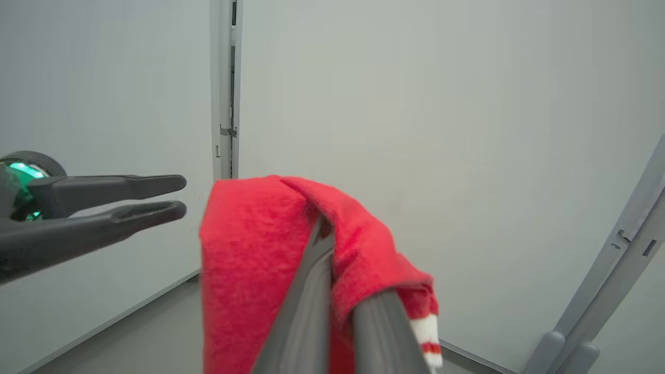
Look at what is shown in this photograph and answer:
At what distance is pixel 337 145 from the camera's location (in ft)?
2.252

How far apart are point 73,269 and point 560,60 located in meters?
1.035

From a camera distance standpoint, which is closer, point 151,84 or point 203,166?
point 151,84

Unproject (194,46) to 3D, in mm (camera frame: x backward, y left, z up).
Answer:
(-599, 339, 391)

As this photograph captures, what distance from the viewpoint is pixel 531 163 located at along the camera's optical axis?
0.505 meters

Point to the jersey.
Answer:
(250, 259)

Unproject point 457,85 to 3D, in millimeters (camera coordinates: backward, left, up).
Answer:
(-517, -257, 250)

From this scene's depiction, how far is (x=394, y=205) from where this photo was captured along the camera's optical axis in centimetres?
66.4

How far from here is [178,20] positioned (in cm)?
54.8

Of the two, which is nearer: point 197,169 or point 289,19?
point 289,19

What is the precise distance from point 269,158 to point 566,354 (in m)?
0.938

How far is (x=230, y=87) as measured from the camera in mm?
732

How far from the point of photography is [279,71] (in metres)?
0.687

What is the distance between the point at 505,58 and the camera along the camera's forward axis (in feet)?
1.525

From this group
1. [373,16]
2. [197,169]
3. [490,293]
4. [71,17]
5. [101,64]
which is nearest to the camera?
[71,17]

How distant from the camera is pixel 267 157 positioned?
807 millimetres

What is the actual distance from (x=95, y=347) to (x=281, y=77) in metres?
0.860

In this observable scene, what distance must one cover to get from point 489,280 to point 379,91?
525mm
